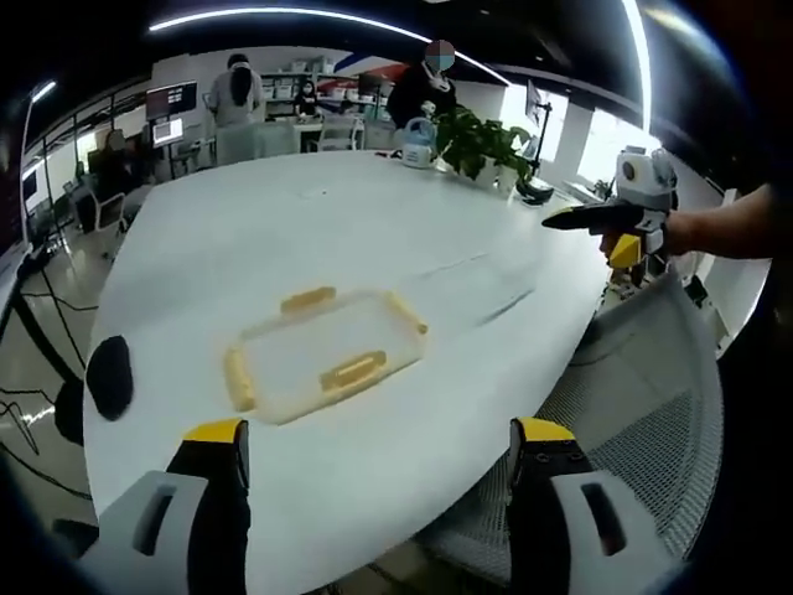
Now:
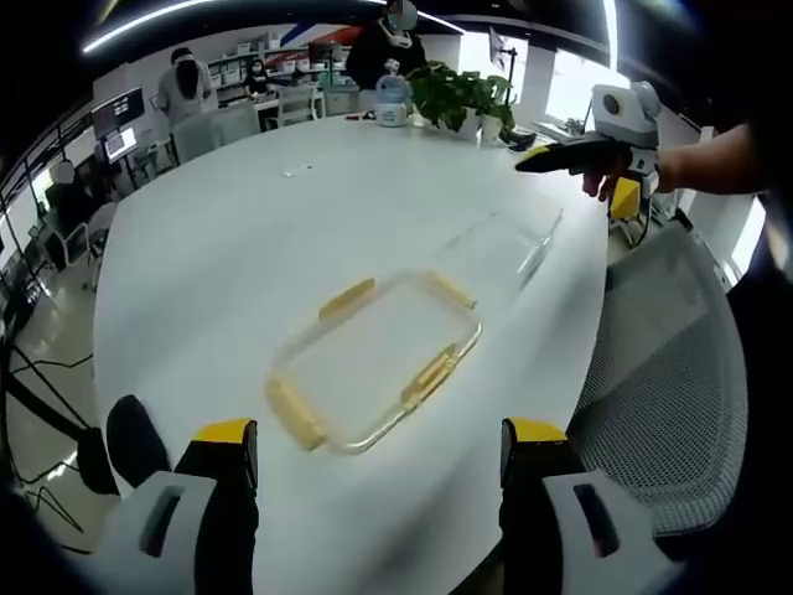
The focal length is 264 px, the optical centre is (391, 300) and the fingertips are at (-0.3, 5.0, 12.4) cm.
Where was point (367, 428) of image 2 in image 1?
[292, 405]
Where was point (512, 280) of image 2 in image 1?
[473, 316]
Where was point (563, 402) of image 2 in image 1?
[489, 425]
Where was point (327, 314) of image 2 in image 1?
[287, 309]
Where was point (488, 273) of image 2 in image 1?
[452, 306]
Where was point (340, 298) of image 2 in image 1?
[299, 297]
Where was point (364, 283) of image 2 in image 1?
[322, 289]
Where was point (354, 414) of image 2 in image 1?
[285, 391]
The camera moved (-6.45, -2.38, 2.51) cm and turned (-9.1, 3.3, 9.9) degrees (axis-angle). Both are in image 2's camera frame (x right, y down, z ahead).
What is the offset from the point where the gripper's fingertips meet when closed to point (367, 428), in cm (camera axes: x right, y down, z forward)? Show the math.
In image 1: (292, 405)
Lens distortion: too large to triangulate
Depth: about 17.9 cm
Right of the camera: about -1.8 cm
Down from the camera: about 9.5 cm
Offset = (right, down, depth) - fingertips = (-1.8, 9.5, 17.9) - (-0.3, 5.0, 12.4) = (-1.5, 4.5, 5.5) cm
Is that point where the fingertips would close? no
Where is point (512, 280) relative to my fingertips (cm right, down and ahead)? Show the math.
In image 1: (473, 316)
Lens distortion: too large to triangulate
Depth: about 29.6 cm
Right of the camera: about 14.7 cm
Down from the camera: about -2.4 cm
Offset = (right, down, depth) - fingertips = (14.7, -2.4, 29.6) - (-0.3, 5.0, 12.4) = (15.0, -7.4, 17.2) cm
Is that point where the fingertips would close? no
